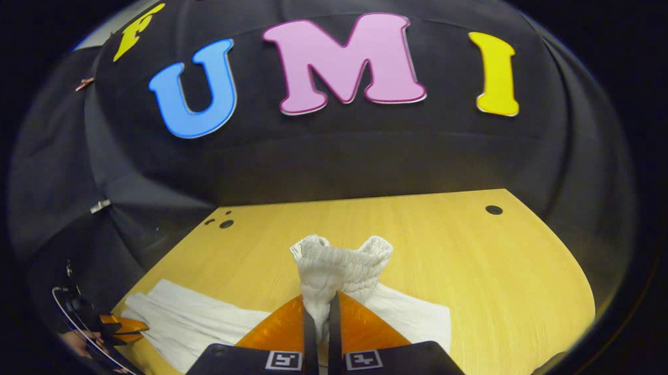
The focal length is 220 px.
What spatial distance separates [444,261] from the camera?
13.05 inches

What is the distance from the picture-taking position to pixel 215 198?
61.9cm

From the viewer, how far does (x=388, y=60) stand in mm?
378

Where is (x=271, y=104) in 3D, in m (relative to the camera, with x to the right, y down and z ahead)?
(-0.142, -0.225, 0.447)

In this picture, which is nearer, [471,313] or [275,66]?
[471,313]

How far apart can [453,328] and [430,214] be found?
335 mm

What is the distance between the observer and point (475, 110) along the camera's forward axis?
427mm

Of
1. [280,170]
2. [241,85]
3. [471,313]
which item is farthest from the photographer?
[280,170]

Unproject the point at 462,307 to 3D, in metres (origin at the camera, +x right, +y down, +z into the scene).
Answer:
(0.201, 0.198, 0.227)

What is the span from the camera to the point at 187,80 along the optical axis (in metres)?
0.37

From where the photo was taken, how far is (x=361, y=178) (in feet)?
1.93

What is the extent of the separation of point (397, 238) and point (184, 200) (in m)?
0.68

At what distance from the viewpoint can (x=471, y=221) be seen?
42.8 centimetres

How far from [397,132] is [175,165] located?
2.172ft

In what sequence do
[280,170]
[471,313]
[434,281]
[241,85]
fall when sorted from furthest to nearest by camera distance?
[280,170], [241,85], [434,281], [471,313]

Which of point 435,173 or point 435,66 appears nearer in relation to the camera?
point 435,66

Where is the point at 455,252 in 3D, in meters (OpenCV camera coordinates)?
(0.242, 0.137, 0.347)

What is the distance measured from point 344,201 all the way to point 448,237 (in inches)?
12.82

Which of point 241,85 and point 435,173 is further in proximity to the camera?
point 435,173

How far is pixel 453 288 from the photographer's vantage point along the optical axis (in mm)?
265

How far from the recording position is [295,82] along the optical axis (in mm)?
410

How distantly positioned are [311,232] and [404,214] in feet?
0.79

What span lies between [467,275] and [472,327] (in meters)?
0.11
